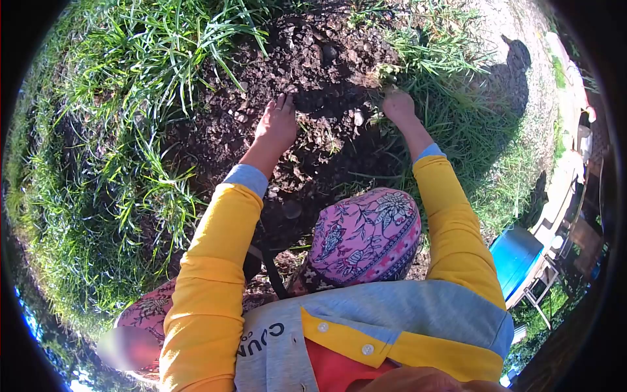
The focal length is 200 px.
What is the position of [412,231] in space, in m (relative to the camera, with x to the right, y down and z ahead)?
(0.128, 0.043, 0.228)

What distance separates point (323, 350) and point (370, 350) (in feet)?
0.149

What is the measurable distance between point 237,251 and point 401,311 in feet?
0.729

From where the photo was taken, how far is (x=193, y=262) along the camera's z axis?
19.4 centimetres

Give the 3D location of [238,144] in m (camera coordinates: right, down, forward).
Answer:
(-0.171, -0.124, 0.440)

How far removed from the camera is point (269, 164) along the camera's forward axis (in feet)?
1.085

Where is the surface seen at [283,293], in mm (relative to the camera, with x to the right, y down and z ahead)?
(-53, 186, 354)

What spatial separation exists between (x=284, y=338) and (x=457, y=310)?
18.1 centimetres

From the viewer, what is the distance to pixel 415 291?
0.204 m

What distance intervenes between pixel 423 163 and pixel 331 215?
0.699ft

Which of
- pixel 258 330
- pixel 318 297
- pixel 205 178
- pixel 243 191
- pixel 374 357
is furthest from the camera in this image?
pixel 205 178

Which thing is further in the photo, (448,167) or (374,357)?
(448,167)

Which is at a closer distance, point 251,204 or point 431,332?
point 431,332

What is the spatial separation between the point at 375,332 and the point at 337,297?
0.070m

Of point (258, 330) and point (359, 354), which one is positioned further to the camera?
point (258, 330)

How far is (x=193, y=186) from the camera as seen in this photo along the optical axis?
447 millimetres

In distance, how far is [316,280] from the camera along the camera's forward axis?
307 millimetres

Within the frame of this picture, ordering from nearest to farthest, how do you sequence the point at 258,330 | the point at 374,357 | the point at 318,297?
the point at 374,357 < the point at 258,330 < the point at 318,297

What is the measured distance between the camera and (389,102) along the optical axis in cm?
39.0

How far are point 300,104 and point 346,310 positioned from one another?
1.373 ft

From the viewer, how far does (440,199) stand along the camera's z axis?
0.306 m

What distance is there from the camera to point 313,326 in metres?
0.175

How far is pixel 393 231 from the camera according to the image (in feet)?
0.743
